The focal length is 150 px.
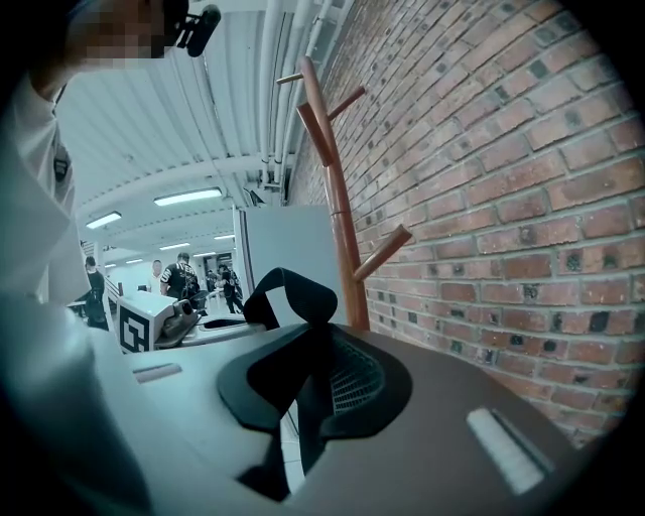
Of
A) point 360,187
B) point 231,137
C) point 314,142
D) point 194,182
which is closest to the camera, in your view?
point 314,142

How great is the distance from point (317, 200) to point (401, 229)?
1.22 m

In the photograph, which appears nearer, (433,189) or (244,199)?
(433,189)

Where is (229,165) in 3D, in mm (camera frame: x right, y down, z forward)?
(-1387, -1315, 1866)

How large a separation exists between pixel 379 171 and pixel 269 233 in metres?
0.57

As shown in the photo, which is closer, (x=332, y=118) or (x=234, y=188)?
(x=332, y=118)

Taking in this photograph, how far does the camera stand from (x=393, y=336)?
598mm

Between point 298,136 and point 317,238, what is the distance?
5.121 feet

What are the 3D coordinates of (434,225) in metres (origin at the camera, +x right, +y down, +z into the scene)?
(0.318, -0.083, 0.372)

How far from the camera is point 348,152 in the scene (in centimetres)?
70.6

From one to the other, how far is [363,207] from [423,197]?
323 millimetres

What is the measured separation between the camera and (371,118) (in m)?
0.49

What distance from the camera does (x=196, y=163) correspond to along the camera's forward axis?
1.68 m

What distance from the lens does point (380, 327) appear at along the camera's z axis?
0.69 m

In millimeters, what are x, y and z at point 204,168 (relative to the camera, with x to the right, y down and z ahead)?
(-1756, -1267, 1740)

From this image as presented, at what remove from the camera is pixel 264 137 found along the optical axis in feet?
4.15

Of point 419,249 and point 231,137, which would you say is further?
point 231,137

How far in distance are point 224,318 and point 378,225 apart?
60.5cm

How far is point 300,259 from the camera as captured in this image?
77.3cm

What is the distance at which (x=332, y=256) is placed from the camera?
2.740 feet

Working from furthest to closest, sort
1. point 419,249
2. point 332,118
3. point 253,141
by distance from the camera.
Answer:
1. point 253,141
2. point 419,249
3. point 332,118

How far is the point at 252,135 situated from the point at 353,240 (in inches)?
89.94

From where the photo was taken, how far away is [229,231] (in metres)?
3.31
